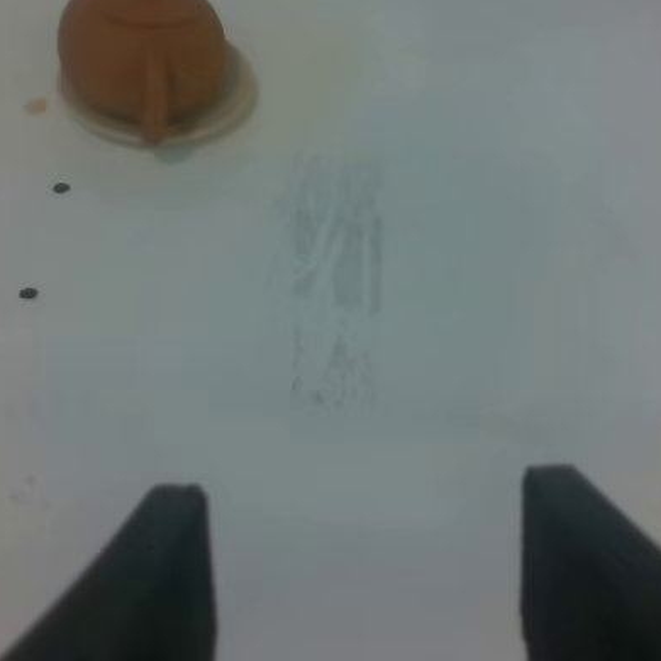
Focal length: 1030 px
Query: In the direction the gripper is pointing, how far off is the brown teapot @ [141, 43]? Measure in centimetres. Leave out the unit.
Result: 43.1
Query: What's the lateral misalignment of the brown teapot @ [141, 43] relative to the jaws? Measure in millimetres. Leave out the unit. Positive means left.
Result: 80
